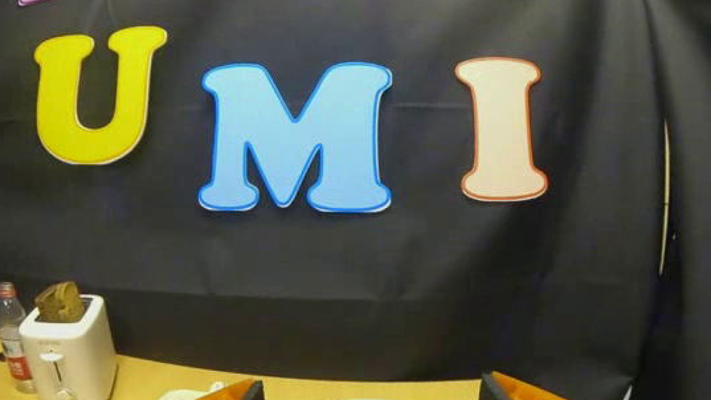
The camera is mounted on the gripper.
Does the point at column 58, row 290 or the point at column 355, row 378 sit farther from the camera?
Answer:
The point at column 355, row 378 sits farther back.
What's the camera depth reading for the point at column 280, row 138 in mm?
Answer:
It's 739mm away.
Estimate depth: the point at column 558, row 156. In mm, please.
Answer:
Maybe 725mm.
